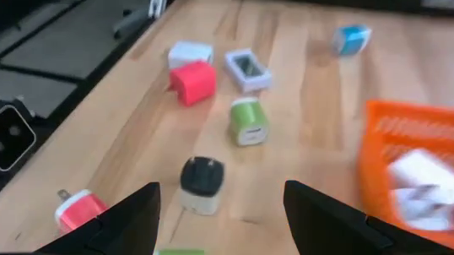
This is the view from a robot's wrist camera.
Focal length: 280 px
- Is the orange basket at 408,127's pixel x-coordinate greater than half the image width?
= yes
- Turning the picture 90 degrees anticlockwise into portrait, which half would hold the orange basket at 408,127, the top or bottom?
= top
